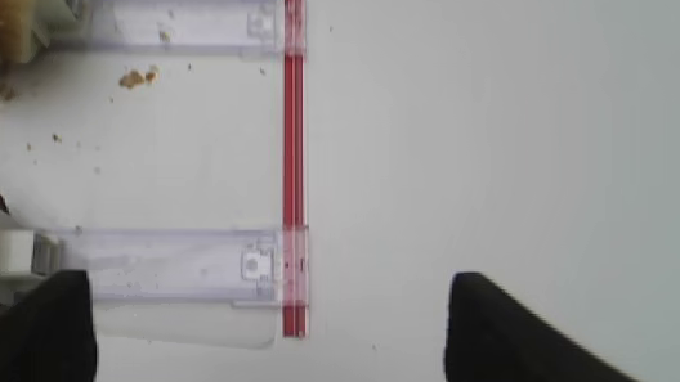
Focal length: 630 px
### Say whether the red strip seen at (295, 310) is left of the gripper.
No.

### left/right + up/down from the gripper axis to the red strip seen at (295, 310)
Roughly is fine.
Right by 1 cm and down by 10 cm.

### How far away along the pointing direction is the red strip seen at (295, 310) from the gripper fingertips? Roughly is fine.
15 cm.

